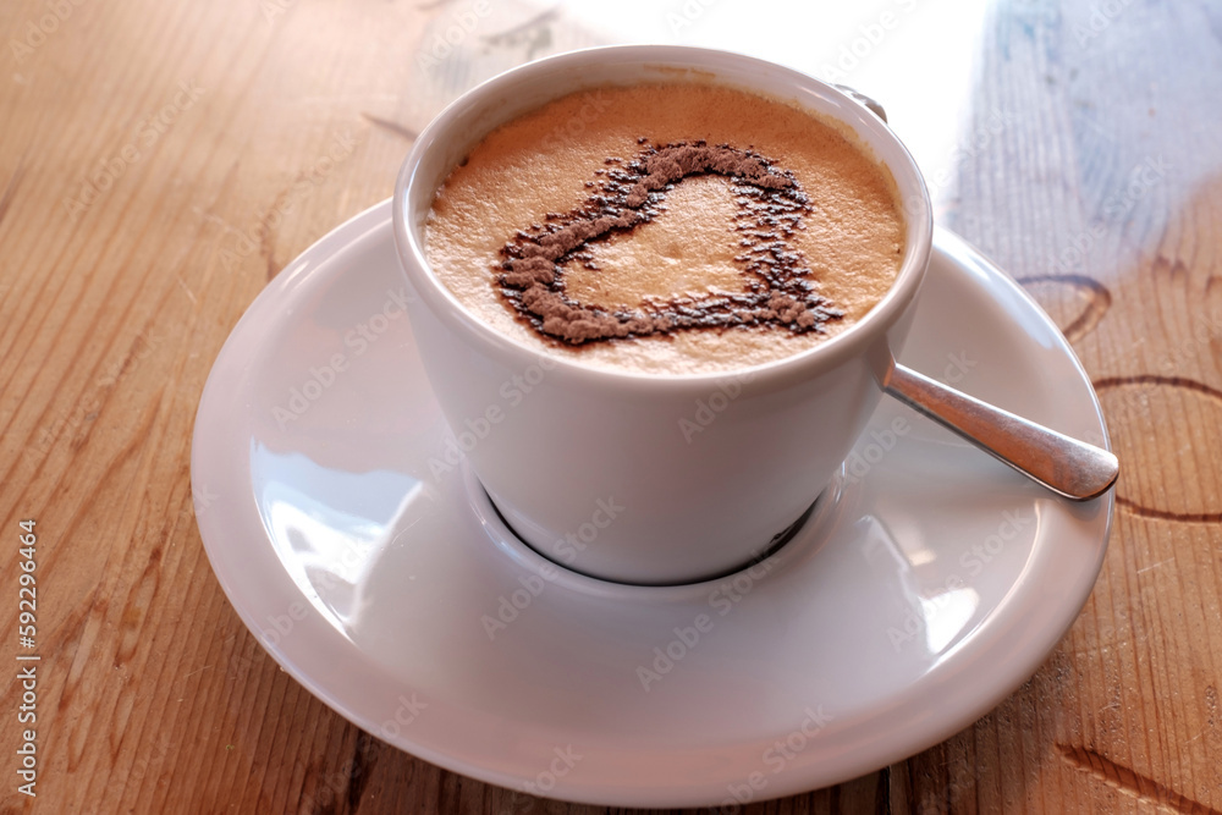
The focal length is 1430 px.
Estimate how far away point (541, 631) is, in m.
0.25
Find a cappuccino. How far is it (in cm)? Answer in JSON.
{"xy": [667, 229], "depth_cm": 26.5}
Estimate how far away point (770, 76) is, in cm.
28.7
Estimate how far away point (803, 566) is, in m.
0.26
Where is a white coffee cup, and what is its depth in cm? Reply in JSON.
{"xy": [632, 427], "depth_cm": 22.5}
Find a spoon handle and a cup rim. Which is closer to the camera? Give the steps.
Spoon handle: pixel (1009, 436), depth ≈ 26.4 cm
Cup rim: pixel (634, 379), depth ≈ 22.1 cm
Depths: 22.1 < 26.4
Answer: cup rim
